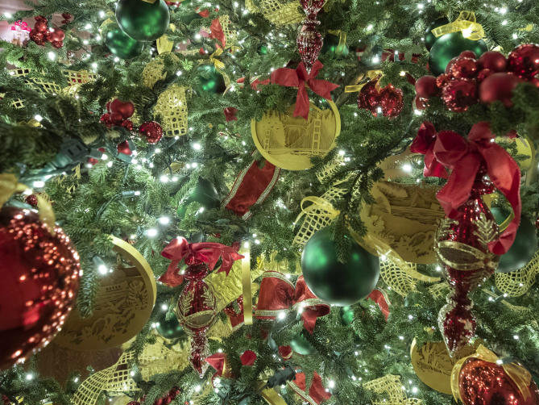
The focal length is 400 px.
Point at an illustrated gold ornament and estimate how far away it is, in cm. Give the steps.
Location: (114, 305)
Edges: (81, 349), (147, 260)
Apparent size = √((147 - 81)² + (349 - 260)²) = 111 px
True size ≈ 17.4 cm
Distance from the camera = focal length · true size / apparent size = 400 · 17.4 / 111 = 62.7 cm
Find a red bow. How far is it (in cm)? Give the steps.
Location: (469, 168)
Edges: (424, 123), (519, 221)
Apparent size = √((519 - 424)² + (221 - 123)²) = 136 px
True size ≈ 15.3 cm
Distance from the camera = focal length · true size / apparent size = 400 · 15.3 / 136 = 45.0 cm
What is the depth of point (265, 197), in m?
0.803
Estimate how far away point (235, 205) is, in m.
0.818
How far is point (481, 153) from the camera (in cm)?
44.5
